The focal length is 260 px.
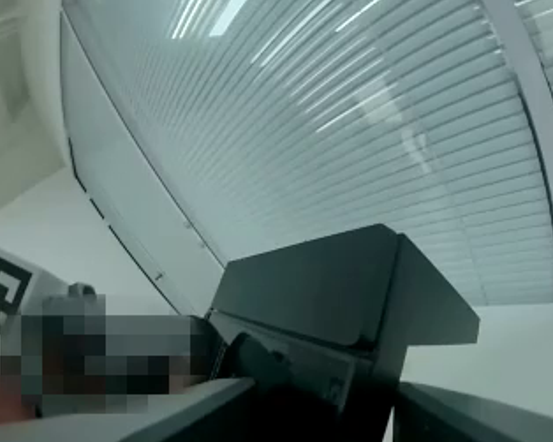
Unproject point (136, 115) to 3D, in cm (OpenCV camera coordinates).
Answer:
(-52.6, -39.6, 95.9)

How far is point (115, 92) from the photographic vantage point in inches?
38.58

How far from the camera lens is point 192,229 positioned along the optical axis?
3.711 ft

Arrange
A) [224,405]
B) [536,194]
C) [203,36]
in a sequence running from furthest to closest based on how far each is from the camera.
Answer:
1. [203,36]
2. [536,194]
3. [224,405]

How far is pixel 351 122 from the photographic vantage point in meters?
0.453

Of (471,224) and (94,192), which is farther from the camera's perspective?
(94,192)

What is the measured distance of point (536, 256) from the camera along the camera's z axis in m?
0.318

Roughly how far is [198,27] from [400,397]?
73.3cm

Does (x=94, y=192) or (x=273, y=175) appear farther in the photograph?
(x=94, y=192)

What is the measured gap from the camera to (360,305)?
76mm

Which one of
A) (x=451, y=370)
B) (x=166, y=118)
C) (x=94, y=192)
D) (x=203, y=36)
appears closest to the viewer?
(x=451, y=370)

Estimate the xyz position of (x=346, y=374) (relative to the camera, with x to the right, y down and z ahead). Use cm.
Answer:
(1.9, 4.3, 6.6)

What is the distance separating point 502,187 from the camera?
32.3cm

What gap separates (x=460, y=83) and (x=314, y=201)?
1.261 feet

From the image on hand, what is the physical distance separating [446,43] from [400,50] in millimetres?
67

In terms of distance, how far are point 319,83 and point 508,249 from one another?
17.58 inches

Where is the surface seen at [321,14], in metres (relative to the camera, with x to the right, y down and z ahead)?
(0.058, -0.337, 0.383)

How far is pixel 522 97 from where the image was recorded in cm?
25.2

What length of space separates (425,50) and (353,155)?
0.725 ft

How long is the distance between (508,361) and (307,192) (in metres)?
0.520

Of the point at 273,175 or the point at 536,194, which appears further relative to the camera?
the point at 273,175

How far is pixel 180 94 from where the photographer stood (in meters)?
0.726

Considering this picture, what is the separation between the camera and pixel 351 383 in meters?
0.063
